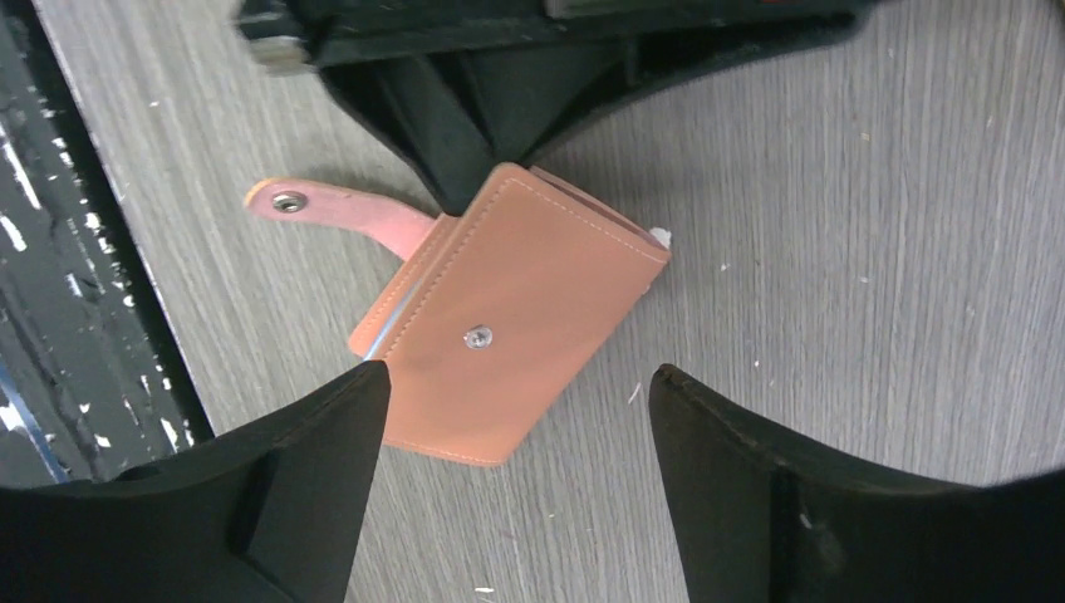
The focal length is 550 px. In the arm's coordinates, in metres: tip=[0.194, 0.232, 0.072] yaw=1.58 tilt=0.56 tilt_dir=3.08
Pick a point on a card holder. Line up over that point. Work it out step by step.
Card holder: pixel (519, 283)
Where the gripper would land: (512, 341)
Gap right in the picture ≈ 0.002 m
Gap up in the picture ≈ 0.020 m
Picture right, in the arm's axes = (cos(yaw), sin(yaw)) = (cos(1.58), sin(1.58)) = (-0.009, 1.000)
Picture up, in the arm's axes = (-sin(yaw), cos(yaw)) = (-1.000, -0.009)
Move = gap right × picture right + gap up × picture up = 0.002 × (-0.009, 1.000) + 0.020 × (-1.000, -0.009) = (-0.020, 0.002) m
Goal = tip + move = (0.194, 0.232) + (-0.020, 0.002) = (0.174, 0.234) m
Length of the move = √((-0.020)² + 0.002²) = 0.02010 m
Lined up before moving (within 0.02 m)? 0.02010 ≥ 0.02, so no
